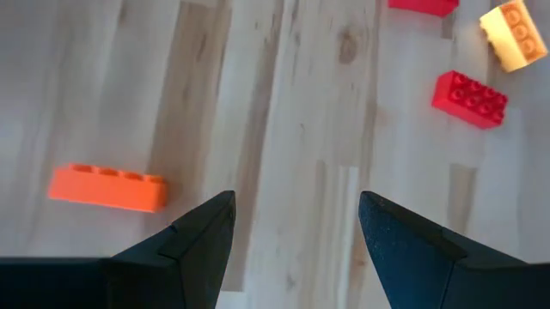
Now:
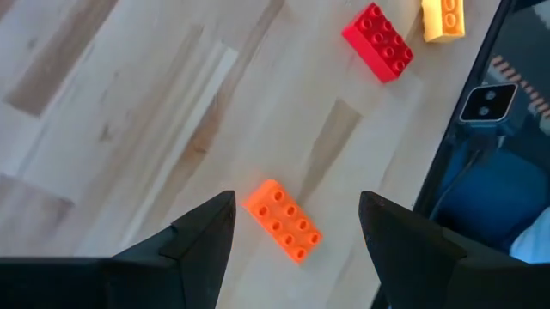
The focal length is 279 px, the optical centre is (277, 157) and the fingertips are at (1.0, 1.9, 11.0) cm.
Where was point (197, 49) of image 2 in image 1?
[328, 181]
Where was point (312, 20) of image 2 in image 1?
[403, 106]
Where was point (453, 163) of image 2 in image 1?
out of view
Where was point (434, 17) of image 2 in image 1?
[510, 50]
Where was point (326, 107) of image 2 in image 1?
[444, 176]
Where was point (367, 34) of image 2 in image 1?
[460, 102]
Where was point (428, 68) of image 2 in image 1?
[520, 95]
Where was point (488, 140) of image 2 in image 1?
out of view
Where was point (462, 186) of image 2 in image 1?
out of view
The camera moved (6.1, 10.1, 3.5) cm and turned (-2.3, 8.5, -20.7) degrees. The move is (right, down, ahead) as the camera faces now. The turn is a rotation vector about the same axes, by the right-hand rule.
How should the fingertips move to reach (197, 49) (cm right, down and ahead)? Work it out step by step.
In image 1: (328, 181)
Lens distortion: small
With the camera's turn undone = (328, 181) rotated by (2.3, -8.5, 20.7) degrees = (277, 179)
Shift in y = 179 − 49 = 130 px
Pixels from centre = 179 − 157 = 22 px
Depth = (focal length × move down − pixels from centre × move ahead) ÷ shift = (279 × 10.1 − 22 × 3.5) ÷ 130 = (2817.9 − 77) ÷ 130 = 2740.9 ÷ 130 = 21.1 cm
Right of the camera = (x − centre x) × depth ÷ focal length = (197 − 277) × 21.1 ÷ 279 = -6.1 cm
Down from the camera = (y − centre y) × depth ÷ focal length = (49 − 157) × 21.1 ÷ 279 = -8.2 cm
From the fingertips = (right, down, depth) − fingertips = (-6.1, -8.2, 21.1) − (1.0, 1.9, 11.0) = (-7.1, -10.1, 10.1) cm
Between the fingers? no
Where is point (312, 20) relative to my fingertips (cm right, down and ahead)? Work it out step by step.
In image 1: (403, 106)
Lens distortion: small
With the camera's turn undone = (403, 106) rotated by (2.3, -8.5, 20.7) degrees = (368, 136)
Shift in y = 136 − 20 = 116 px
Pixels from centre = 136 − 157 = -21 px
Depth = (focal length × move down − pixels from centre × move ahead) ÷ shift = (279 × 10.1 − (-21) × 3.5) ÷ 116 = (2817.9 − (-73.5)) ÷ 116 = 2891.4 ÷ 116 = 24.9 cm
Right of the camera = (x − centre x) × depth ÷ focal length = (312 − 277) × 24.9 ÷ 279 = 3.1 cm
Down from the camera = (y − centre y) × depth ÷ focal length = (20 − 157) × 24.9 ÷ 279 = -12.2 cm
From the fingertips = (right, down, depth) − fingertips = (3.1, -12.2, 24.9) − (1.0, 1.9, 11.0) = (2.1, -14.1, 13.9) cm
Between the fingers? no
